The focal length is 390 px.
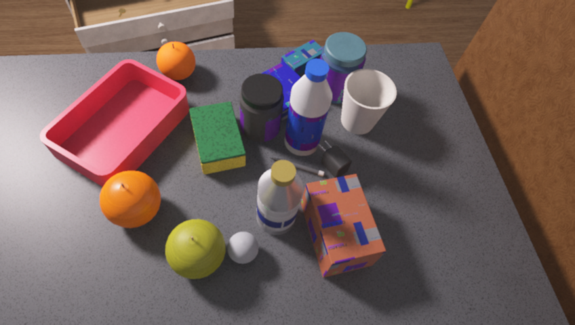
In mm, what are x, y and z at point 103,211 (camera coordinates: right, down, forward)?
(-244, 65, 522)

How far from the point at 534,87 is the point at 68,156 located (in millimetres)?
762

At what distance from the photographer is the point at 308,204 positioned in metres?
0.557

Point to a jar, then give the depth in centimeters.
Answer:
(261, 107), 57.6 centimeters

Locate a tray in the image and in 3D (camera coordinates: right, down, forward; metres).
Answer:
(116, 122), at (-0.281, -0.066, 0.649)

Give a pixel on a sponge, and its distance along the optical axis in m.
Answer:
(217, 137), 0.608 m

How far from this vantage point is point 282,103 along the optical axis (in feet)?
1.969

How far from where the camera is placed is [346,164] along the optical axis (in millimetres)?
607

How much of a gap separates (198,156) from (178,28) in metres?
1.167

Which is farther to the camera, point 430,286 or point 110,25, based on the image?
point 110,25

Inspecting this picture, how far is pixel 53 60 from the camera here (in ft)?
2.317

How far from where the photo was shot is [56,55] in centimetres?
71.3

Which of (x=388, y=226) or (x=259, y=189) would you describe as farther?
(x=388, y=226)

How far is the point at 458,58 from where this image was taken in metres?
2.119

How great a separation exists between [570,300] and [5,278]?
845mm

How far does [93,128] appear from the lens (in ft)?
2.096

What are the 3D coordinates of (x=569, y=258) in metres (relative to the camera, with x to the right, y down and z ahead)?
(0.458, 0.156, 0.640)

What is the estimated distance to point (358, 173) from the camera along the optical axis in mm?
643

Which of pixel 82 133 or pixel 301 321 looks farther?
pixel 82 133

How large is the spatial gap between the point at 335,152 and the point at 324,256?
0.559 ft

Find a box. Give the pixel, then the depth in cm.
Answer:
(302, 56), 73.3 cm
